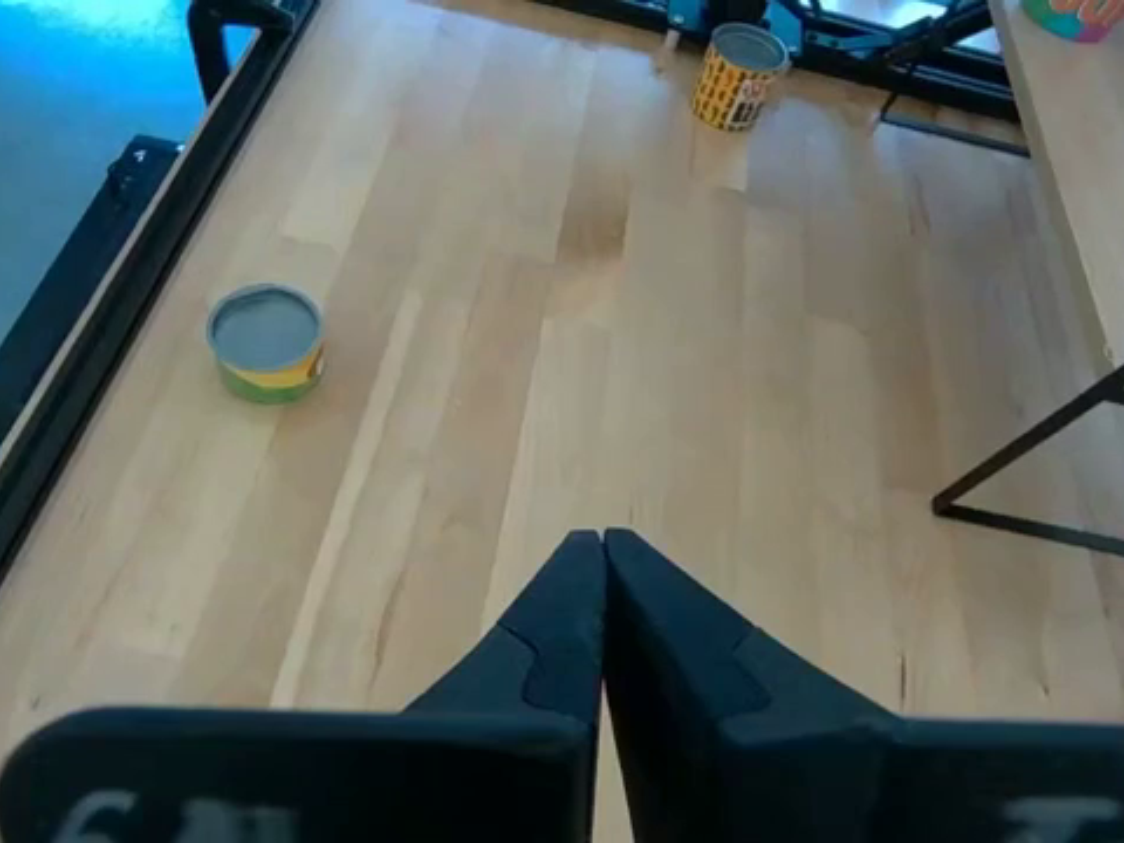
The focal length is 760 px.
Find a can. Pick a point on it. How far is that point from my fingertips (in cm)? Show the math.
Where the fingertips would meet: pixel (594, 562), depth ≈ 11.0 cm
Can: pixel (265, 331), depth ≈ 44.2 cm
Ahead = object depth - fingertip depth = 44.2 - 11.0 = 33.2 cm
Right of the fingertips ≈ -16.1 cm
Down from the fingertips ≈ -7.7 cm
Straight-line distance = √(ahead² + right² + down²) = √(33.2² + (-16.1)² + (-7.7)²) = 37.7 cm
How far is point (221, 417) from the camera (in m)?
0.44
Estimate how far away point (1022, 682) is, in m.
0.43
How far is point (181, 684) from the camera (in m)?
0.37
